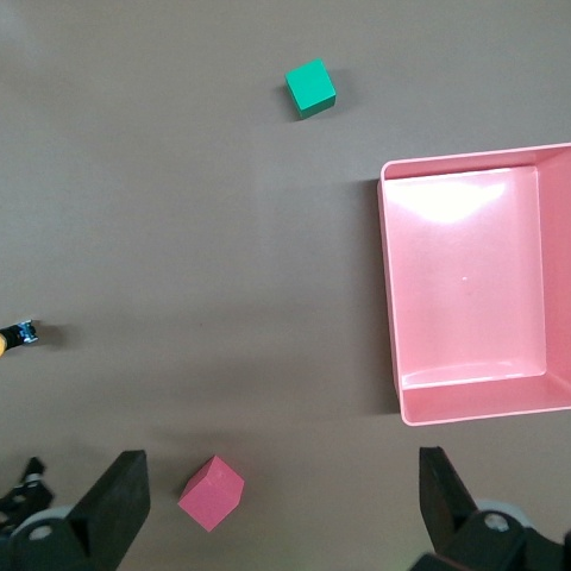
Input: Please estimate how far the green cube at (x=309, y=86) lies from the pink tray at (x=484, y=228). Answer in centimeters. Digits only.
Output: 30.1
Input: Find the distance between the pink tray and the camera. Answer in centimeters. Digits only.
Output: 63.5
Input: How far should the jaws open to grab the green cube at (x=309, y=86) (centimeters)? Digits only.
Output: 5.0
